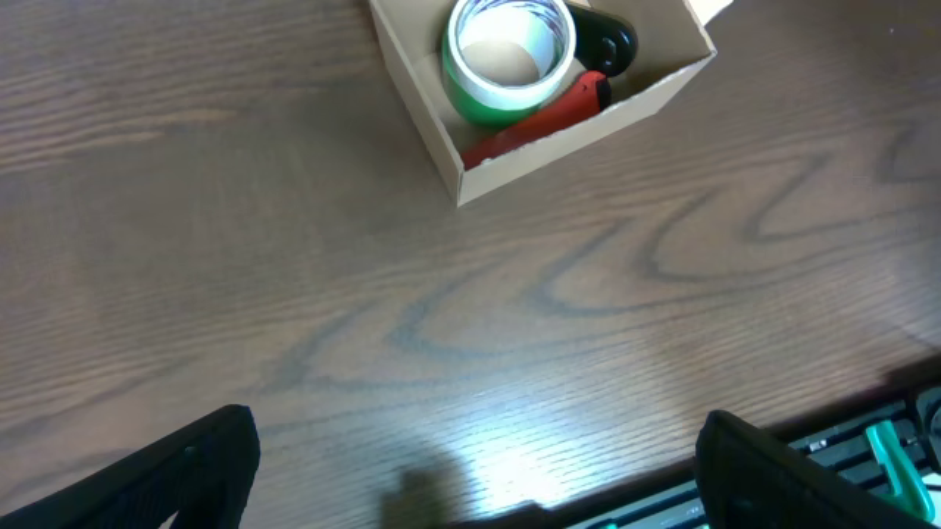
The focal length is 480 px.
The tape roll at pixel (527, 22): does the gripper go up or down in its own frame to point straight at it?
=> To aim directly at the tape roll at pixel (527, 22), the end effector must shift, in its own frame, up.
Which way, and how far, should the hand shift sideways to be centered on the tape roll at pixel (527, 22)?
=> I'd say 4.0 cm right.
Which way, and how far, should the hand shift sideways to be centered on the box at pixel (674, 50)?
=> I'd say 14.4 cm right.
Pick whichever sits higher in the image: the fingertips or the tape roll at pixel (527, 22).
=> In the image, the tape roll at pixel (527, 22) appears higher than the fingertips.
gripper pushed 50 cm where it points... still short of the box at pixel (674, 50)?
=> no
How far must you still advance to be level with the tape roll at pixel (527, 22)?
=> The tape roll at pixel (527, 22) is 33.6 cm ahead.
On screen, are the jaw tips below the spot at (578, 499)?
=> No.
